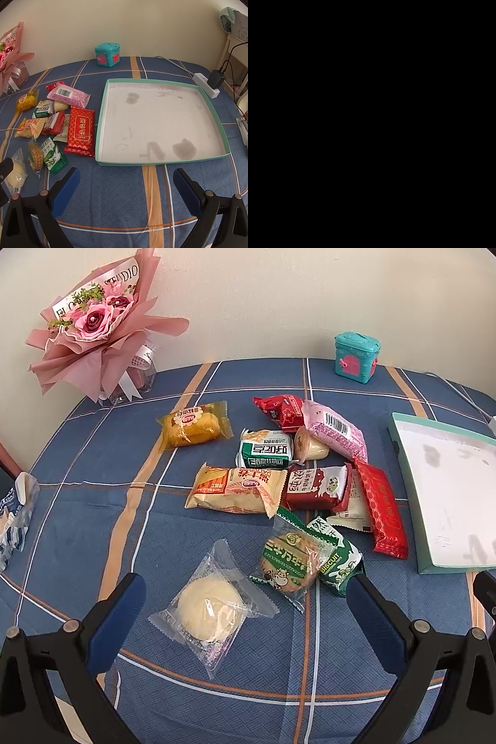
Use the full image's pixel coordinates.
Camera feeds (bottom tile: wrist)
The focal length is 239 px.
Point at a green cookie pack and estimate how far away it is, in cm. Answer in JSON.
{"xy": [290, 561], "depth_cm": 19.2}
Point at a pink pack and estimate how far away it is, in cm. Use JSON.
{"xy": [336, 431], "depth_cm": 24.2}
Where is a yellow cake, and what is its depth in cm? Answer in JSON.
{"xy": [193, 425], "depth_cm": 30.5}
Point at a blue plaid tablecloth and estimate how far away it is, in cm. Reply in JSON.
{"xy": [229, 699], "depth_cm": 16.0}
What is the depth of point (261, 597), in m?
0.211
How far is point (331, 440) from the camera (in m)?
0.251
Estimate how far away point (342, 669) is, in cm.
16.1
